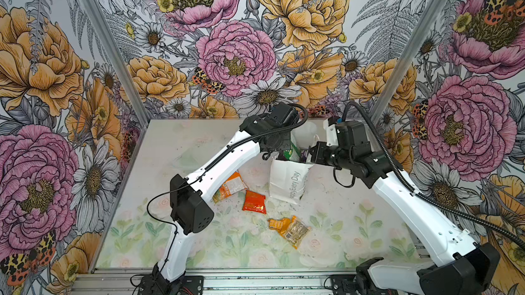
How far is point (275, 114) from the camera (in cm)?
62.8
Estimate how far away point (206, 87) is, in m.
1.111
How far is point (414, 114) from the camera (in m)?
0.982
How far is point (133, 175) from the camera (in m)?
1.022
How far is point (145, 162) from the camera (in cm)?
106.7
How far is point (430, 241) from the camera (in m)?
0.438
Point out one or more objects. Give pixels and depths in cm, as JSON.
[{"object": "small clear cracker packet", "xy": [296, 231], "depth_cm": 85.7}, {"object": "small red snack packet", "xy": [252, 201], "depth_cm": 92.3}, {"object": "aluminium frame rail", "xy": [220, 286], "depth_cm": 76.6}]
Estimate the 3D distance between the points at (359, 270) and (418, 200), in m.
0.351
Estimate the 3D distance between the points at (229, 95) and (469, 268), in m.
0.987
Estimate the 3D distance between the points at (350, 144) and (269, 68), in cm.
58.5
